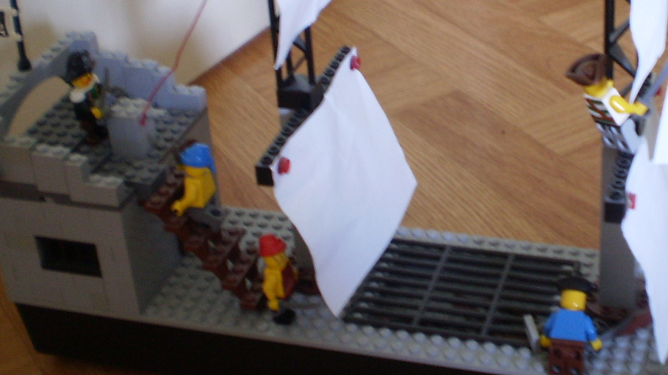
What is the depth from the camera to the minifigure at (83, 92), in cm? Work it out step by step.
Edge pixels: (76, 52), (97, 144)
Real span across the view ≈ 4.4 cm
Span in pixels = sqrt((97 - 76)^2 + (144 - 52)^2) = 94 px
Focal length ≈ 1220 px
Distance from the camera = focal length * real span / span in pixels = 1220 * 4.4 / 94 = 57.1 cm
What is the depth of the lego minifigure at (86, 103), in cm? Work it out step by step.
Edge pixels: (76, 51), (97, 144)
Real span across the view ≈ 4.4 cm
Span in pixels = sqrt((97 - 76)^2 + (144 - 51)^2) = 95 px
Distance from the camera = focal length * real span / span in pixels = 1220 * 4.4 / 95 = 56.5 cm
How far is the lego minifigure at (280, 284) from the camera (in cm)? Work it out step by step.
Edge pixels: (274, 234), (282, 324)
Real span across the view ≈ 4.1 cm
Span in pixels = sqrt((282 - 274)^2 + (324 - 234)^2) = 90 px
Distance from the camera = focal length * real span / span in pixels = 1220 * 4.1 / 90 = 55.6 cm
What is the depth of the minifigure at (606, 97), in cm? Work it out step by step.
Edge pixels: (581, 57), (635, 152)
Real span across the view ≈ 4.4 cm
Span in pixels = sqrt((635 - 581)^2 + (152 - 57)^2) = 109 px
Distance from the camera = focal length * real span / span in pixels = 1220 * 4.4 / 109 = 49.2 cm
